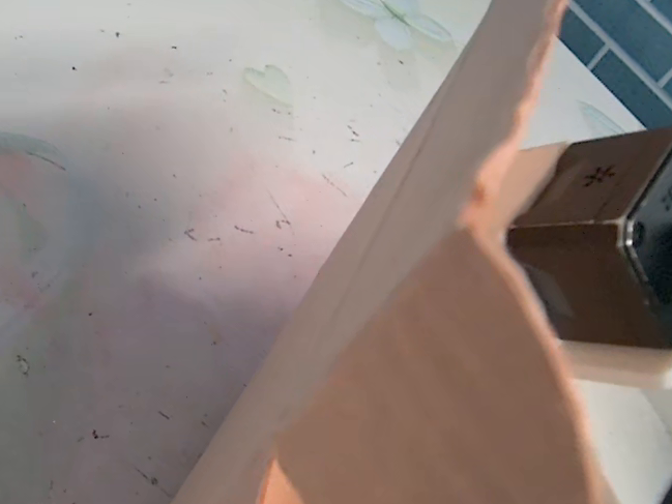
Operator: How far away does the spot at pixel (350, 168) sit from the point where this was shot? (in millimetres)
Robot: 433 mm.
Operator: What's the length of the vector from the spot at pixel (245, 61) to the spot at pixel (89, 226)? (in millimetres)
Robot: 185 mm.
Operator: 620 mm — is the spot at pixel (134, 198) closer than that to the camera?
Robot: Yes.
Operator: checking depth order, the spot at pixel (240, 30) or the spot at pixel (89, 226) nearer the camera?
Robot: The spot at pixel (89, 226).
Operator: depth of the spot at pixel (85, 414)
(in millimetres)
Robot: 243 mm.
